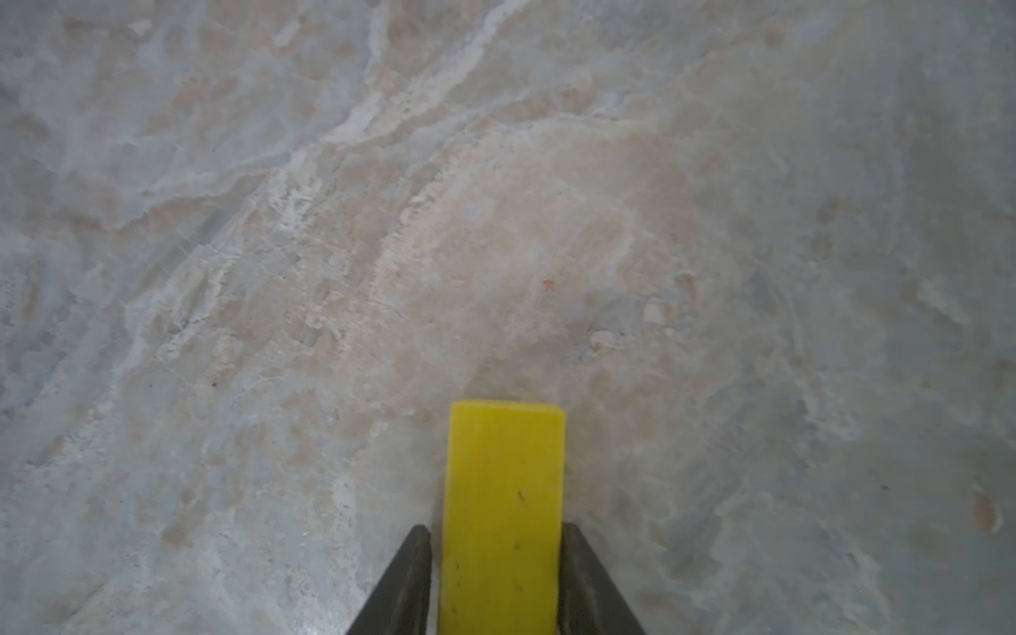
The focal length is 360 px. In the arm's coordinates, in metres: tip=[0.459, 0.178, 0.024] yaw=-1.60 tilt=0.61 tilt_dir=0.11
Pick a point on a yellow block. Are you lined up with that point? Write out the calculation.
Yellow block: pixel (503, 468)
Spot straight below the gripper: (494, 539)
Gap right in the image ≈ 0.003 m
Gap up in the image ≈ 0.019 m
Image right, in the arm's axes = (cos(yaw), sin(yaw)) = (cos(-1.60), sin(-1.60)) = (-0.029, -1.000)
Image up, in the arm's axes = (-sin(yaw), cos(yaw)) = (1.000, -0.029)
Move = gap right × image right + gap up × image up = 0.003 × (-0.029, -1.000) + 0.019 × (1.000, -0.029) = (0.019, -0.004) m
Target = tip + move = (0.459, 0.178) + (0.019, -0.004) = (0.478, 0.174) m
Distance to move = √(0.019² + (-0.004)²) = 0.019 m
Lined up (within 0.02 m)? 0.019 < 0.02, so yes
